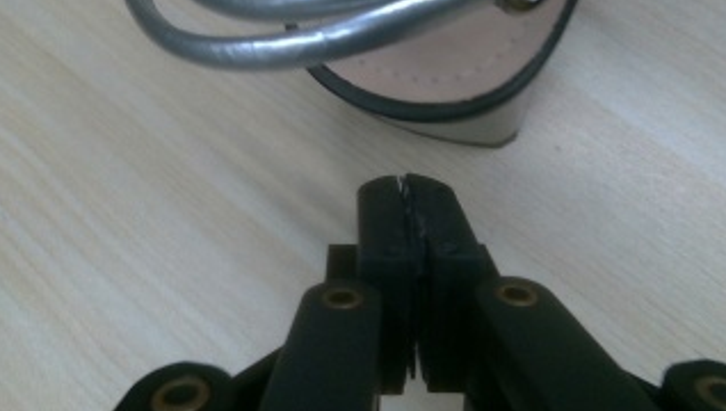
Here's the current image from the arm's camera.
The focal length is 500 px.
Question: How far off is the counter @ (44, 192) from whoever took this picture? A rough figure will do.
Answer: Close to 6in.

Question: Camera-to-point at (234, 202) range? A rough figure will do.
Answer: Roughly 6in from the viewpoint.

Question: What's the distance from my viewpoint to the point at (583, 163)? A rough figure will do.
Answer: Somewhere near 5in.

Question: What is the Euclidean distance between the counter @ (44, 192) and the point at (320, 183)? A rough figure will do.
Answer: About 4in.

